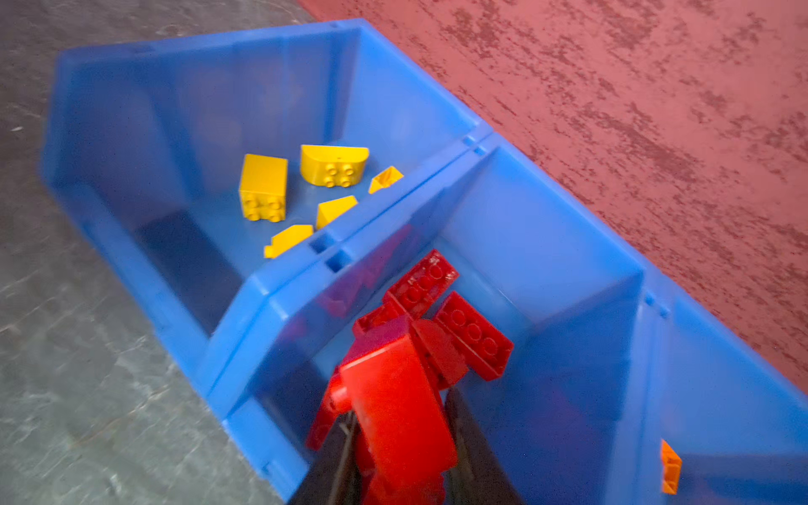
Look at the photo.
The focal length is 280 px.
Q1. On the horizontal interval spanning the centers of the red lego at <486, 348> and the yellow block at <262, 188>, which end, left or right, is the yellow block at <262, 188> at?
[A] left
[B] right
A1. A

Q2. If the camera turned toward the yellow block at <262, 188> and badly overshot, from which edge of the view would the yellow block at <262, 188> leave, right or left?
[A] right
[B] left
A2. A

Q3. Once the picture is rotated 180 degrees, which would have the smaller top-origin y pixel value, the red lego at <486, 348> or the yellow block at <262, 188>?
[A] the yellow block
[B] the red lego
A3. B

